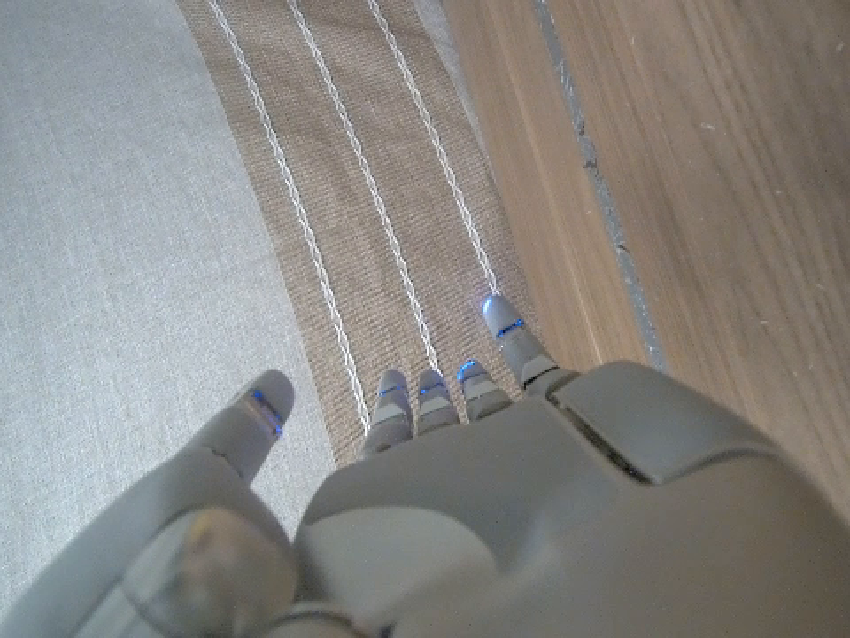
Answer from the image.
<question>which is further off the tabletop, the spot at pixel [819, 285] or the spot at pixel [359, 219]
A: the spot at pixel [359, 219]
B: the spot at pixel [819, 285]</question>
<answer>A: the spot at pixel [359, 219]</answer>
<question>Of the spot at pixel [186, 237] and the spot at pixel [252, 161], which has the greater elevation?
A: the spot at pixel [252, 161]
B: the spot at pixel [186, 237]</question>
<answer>B: the spot at pixel [186, 237]</answer>
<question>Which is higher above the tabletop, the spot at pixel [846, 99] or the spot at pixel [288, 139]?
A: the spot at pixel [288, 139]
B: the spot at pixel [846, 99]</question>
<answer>A: the spot at pixel [288, 139]</answer>
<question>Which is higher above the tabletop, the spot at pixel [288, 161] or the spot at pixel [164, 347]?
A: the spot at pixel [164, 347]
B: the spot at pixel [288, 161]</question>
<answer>A: the spot at pixel [164, 347]</answer>
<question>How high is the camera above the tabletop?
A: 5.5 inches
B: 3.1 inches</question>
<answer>A: 5.5 inches</answer>
